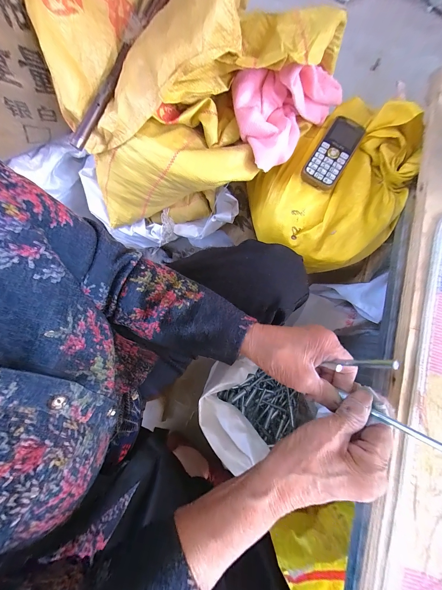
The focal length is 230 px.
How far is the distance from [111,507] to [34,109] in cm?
62.4

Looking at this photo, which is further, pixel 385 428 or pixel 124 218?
pixel 124 218

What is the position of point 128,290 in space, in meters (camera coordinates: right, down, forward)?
(-0.114, -0.006, 0.279)

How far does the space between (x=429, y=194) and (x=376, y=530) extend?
0.43 metres

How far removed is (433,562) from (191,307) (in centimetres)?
36.5

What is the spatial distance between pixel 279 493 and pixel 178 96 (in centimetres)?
47.5

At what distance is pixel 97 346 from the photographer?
0.24 meters

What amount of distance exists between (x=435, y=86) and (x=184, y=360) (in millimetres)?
668

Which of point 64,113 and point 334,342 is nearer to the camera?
point 334,342

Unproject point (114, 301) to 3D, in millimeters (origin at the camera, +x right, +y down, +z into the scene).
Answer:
(-133, 9, 285)

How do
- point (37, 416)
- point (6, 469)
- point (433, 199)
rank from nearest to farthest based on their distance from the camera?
point (6, 469) < point (37, 416) < point (433, 199)

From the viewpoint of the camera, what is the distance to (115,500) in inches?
11.98

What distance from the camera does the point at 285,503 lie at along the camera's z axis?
187 millimetres

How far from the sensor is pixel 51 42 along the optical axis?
0.29 meters

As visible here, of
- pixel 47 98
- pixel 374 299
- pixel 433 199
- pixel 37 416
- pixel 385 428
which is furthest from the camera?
pixel 374 299

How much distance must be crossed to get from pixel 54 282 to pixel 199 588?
0.27 metres

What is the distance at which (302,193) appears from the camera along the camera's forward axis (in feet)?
1.31

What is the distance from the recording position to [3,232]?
16.5cm

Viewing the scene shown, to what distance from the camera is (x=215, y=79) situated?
13.00 inches

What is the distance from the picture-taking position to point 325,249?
16.02 inches

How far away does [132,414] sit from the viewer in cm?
32.2

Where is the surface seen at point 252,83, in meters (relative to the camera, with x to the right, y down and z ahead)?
(0.048, -0.321, 0.346)
